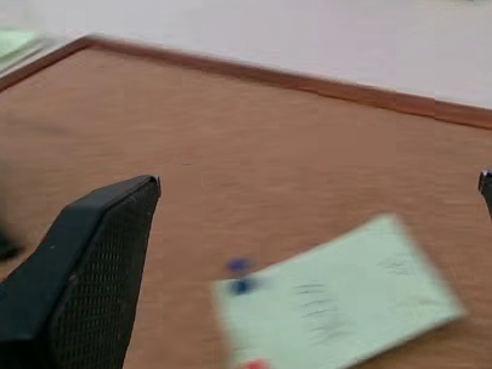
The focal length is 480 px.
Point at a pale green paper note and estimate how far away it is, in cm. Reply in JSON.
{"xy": [361, 294], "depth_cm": 17.4}
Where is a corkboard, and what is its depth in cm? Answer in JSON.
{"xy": [270, 169], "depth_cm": 24.0}
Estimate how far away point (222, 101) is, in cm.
30.2
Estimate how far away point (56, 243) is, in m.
0.07
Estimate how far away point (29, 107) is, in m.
0.32
